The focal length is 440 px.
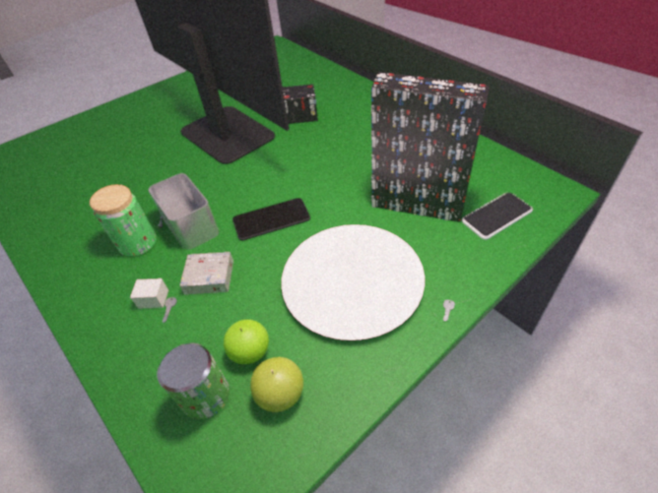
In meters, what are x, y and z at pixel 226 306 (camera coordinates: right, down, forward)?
(-0.186, 0.110, 0.820)

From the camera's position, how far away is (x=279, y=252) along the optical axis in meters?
0.897

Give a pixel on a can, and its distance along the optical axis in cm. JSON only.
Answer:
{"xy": [193, 381], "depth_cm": 60.9}

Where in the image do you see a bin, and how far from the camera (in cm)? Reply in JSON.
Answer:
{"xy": [181, 203], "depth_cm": 99.4}

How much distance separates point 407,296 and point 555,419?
81.9 cm

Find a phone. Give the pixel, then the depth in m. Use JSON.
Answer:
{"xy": [270, 218], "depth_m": 0.951}

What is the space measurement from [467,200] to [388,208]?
18.0 centimetres

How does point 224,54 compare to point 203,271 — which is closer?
point 203,271

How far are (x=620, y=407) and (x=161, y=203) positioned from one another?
1.390 m

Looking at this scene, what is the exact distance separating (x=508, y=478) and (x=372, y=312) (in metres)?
0.763

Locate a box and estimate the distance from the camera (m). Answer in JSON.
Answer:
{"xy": [424, 144], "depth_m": 0.799}

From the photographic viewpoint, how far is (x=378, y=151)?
84.5cm

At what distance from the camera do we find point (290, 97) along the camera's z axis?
1.146 metres

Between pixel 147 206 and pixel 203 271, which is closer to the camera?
pixel 203 271

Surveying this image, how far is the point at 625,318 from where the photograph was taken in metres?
1.444

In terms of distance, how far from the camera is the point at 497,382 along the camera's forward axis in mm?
1339

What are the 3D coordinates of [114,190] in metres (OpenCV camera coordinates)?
(-0.399, -0.106, 0.855)

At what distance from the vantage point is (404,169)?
0.857m

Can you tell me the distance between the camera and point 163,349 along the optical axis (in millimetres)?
771

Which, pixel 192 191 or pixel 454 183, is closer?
pixel 454 183

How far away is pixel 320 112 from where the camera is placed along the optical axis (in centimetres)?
122.7
